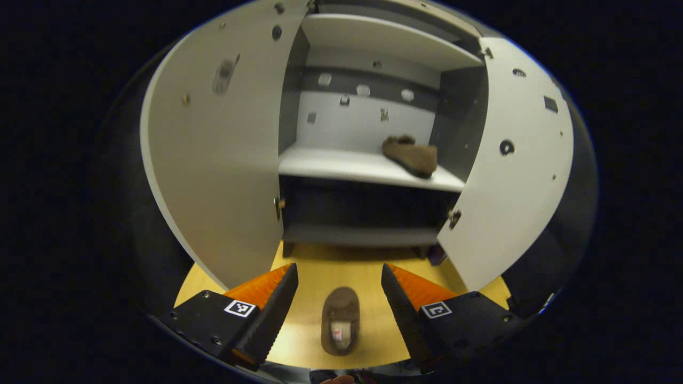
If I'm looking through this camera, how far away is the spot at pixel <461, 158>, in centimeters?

The camera is 40 cm from the spot at pixel <461, 158>.

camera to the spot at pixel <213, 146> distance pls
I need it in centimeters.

Estimated at 13 cm.

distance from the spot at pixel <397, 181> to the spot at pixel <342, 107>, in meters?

About 0.42 m.

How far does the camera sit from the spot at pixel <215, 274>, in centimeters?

It's about 14 cm away.

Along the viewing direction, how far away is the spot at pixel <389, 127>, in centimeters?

Roughly 62 cm.

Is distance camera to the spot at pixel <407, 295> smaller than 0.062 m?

No

